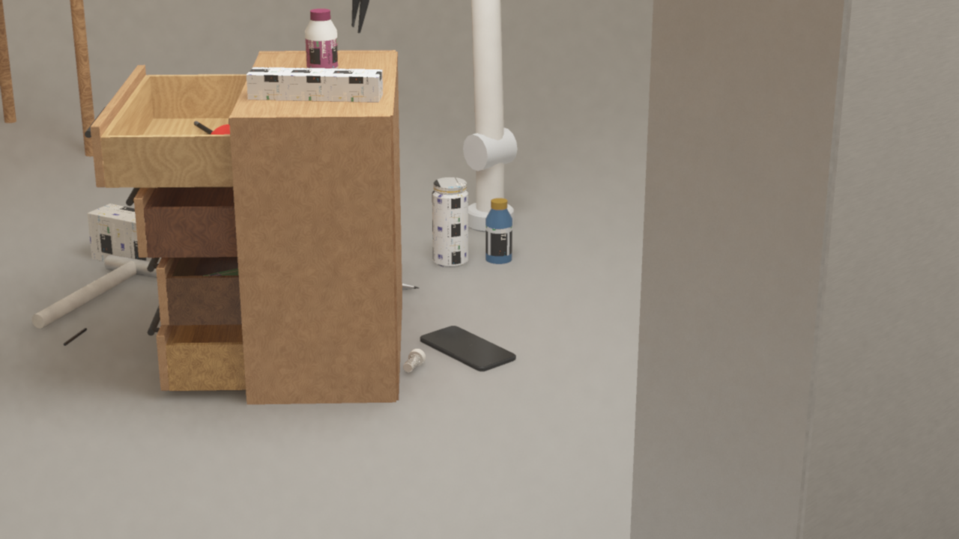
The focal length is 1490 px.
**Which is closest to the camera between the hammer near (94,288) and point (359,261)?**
point (359,261)

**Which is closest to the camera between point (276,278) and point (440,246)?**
point (276,278)

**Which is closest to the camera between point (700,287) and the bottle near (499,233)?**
point (700,287)

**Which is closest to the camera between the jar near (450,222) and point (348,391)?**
point (348,391)

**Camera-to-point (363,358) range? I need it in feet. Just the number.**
7.0

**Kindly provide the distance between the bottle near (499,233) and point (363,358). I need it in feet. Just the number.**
2.0

